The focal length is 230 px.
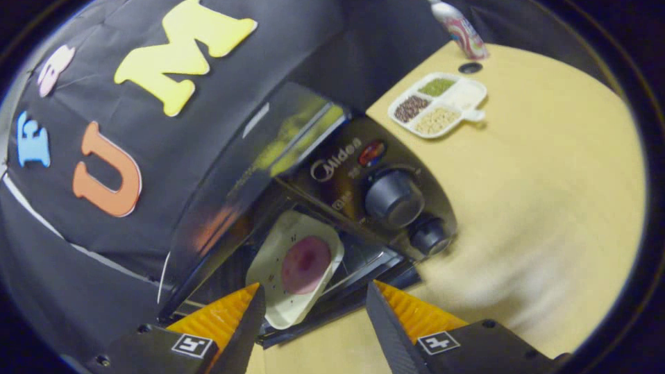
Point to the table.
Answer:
(546, 175)

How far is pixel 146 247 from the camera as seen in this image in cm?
67.1

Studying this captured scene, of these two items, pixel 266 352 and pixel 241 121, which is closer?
pixel 266 352

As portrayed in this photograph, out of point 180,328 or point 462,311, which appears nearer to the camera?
point 180,328

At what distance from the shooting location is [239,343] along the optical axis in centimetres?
6.8

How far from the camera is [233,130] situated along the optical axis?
563 millimetres

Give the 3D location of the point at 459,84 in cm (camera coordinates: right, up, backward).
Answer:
(23.4, 21.2, -30.8)

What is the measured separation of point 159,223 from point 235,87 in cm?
62.1

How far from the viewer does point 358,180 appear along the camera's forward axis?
0.404 ft

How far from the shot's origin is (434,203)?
0.162 metres

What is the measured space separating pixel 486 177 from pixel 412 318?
0.717 ft

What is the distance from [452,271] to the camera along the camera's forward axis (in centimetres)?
19.7

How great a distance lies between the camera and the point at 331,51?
1.539 ft

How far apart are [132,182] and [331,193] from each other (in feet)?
2.597

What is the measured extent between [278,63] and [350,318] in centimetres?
63.8

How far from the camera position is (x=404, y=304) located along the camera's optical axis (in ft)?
0.327

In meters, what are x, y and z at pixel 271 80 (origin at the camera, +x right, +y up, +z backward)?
(-0.152, 0.324, -0.509)

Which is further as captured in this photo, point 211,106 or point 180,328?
point 211,106
